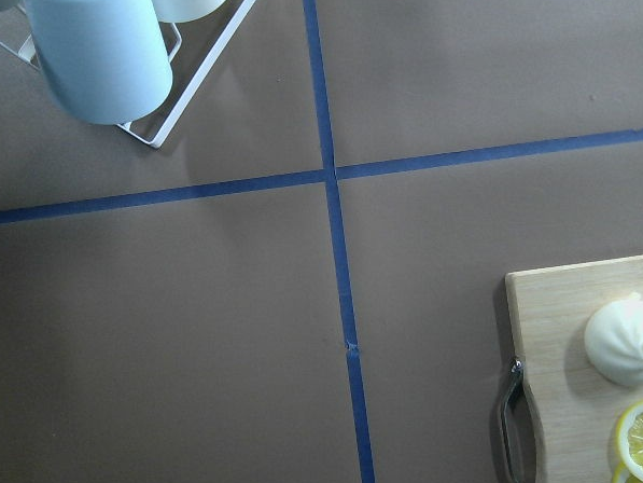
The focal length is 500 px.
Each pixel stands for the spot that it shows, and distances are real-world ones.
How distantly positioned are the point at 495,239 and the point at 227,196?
0.209 metres

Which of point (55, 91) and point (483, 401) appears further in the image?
point (483, 401)

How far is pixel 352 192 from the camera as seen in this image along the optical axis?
0.388m

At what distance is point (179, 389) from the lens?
38.3 centimetres

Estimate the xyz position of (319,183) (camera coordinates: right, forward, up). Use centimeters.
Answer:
(-0.2, 39.0, 4.5)

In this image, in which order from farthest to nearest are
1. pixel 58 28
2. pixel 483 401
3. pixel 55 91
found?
pixel 483 401 > pixel 55 91 > pixel 58 28

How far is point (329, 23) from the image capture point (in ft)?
1.307

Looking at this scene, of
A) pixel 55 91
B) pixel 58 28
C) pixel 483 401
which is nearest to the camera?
pixel 58 28

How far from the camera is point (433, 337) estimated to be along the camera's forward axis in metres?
0.379

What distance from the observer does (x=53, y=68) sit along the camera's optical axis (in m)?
0.274

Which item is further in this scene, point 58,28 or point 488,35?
point 488,35

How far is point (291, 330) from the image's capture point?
0.383 m

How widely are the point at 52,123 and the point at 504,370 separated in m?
0.402

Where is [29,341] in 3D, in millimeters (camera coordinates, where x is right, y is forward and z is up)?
(-229, 389, -78)

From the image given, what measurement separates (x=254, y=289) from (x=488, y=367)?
18.6 centimetres

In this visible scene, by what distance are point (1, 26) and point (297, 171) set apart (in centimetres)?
27.2

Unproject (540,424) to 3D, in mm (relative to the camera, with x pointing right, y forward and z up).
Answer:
(157, 359, -132)

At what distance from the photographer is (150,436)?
381 mm

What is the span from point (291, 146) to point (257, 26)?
0.328ft

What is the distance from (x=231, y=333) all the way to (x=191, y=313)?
35 mm

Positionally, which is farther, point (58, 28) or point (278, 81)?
point (278, 81)

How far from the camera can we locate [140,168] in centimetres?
39.6

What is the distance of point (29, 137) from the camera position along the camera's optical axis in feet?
1.315
